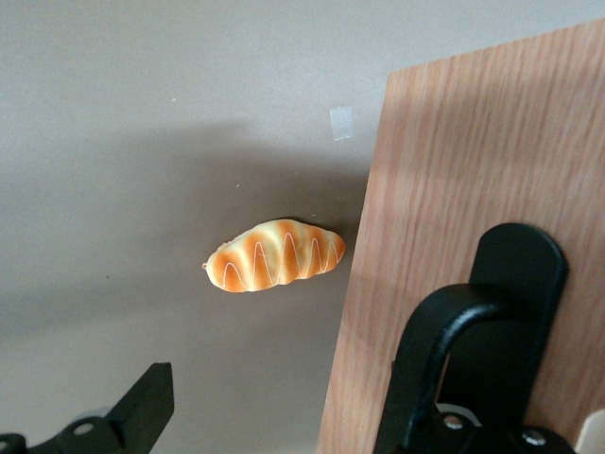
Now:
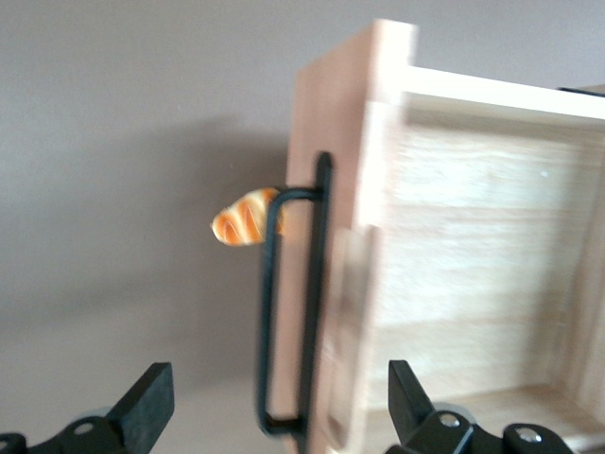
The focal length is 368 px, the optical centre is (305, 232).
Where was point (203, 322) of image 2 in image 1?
[183, 388]
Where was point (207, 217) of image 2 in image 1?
[201, 253]
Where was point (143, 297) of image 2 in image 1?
[101, 357]
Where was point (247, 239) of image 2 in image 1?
[253, 287]
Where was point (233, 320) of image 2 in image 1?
[222, 384]
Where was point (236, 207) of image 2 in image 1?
[243, 243]
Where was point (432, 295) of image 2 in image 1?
hidden
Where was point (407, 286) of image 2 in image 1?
hidden
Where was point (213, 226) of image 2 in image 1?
[208, 267]
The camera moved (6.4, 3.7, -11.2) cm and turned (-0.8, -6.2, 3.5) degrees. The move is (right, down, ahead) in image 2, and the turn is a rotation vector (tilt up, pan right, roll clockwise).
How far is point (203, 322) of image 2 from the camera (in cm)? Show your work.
In image 1: (183, 388)
Lens distortion: small
With the camera's turn undone = (183, 388) rotated by (0.8, 6.2, -3.5) degrees = (236, 383)
Parallax in y = 383 − 322 = 61 px
Pixels from centre = 383 − 232 = 151 px
Depth = (focal length × move down − pixels from centre × move ahead) / parallax = (368 × 3.7 − 151 × (-11.2)) / 61 = (1361.6 − (-1691.2)) / 61 = 3052.8 / 61 = 50.0 cm
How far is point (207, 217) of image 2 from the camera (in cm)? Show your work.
In image 1: (201, 253)
Lens distortion: small
With the camera's turn undone = (201, 253) rotated by (0.8, 6.2, -3.5) degrees = (244, 252)
Parallax in x = 244 − 207 = 37 px
Pixels from centre = 244 − 305 = -61 px
Depth = (focal length × move right − pixels from centre × move ahead) / parallax = (368 × 6.4 − (-61) × (-11.2)) / 37 = (2355.2 − 683.2) / 37 = 1672 / 37 = 45.2 cm
